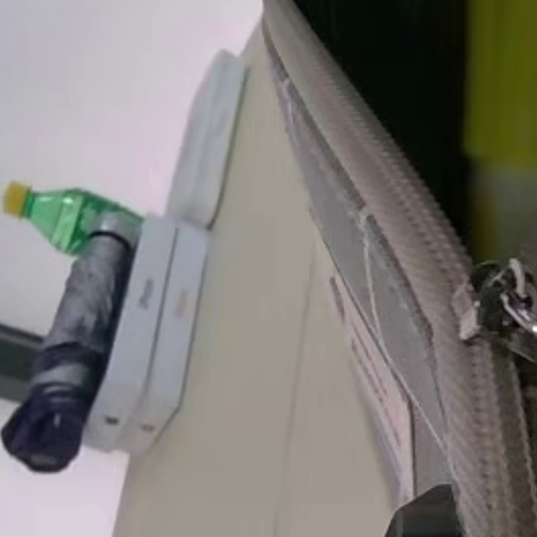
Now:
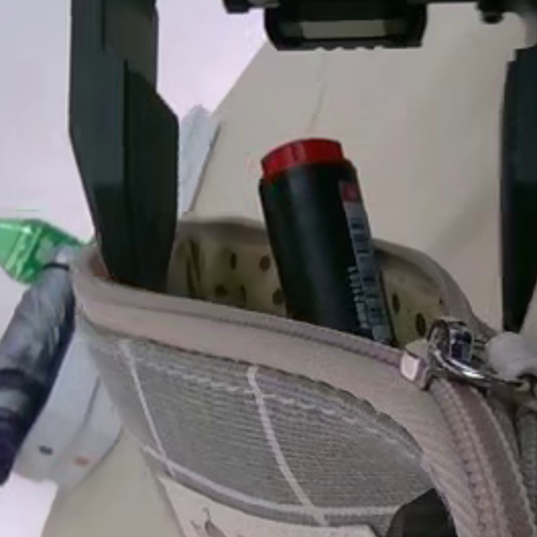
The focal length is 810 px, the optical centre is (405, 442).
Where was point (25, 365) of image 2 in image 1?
[81, 336]
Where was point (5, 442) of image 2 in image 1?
[70, 416]
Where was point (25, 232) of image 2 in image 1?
[67, 203]
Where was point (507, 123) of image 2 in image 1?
moved
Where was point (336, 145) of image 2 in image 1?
moved
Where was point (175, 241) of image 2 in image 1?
moved
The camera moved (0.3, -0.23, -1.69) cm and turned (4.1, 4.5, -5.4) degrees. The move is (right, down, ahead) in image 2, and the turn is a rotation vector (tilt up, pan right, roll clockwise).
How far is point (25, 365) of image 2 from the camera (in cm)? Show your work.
Same point in image 1: (81, 336)
Lens distortion: small
Corrected for the turn = (81, 336) rotated by (-4.1, -4.5, 5.4) degrees = (17, 358)
Shift in x = 17 − 25 = -8 px, too small to triangulate
Depth by eye ≈ 58.7 cm
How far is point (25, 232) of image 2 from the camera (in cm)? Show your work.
Same point in image 1: (67, 203)
Lens distortion: small
Corrected for the turn = (67, 203) rotated by (-4.1, -4.5, 5.4) degrees = (19, 224)
Shift in y = 224 − 232 = -8 px, too small to triangulate
Depth by eye ≈ 69.1 cm
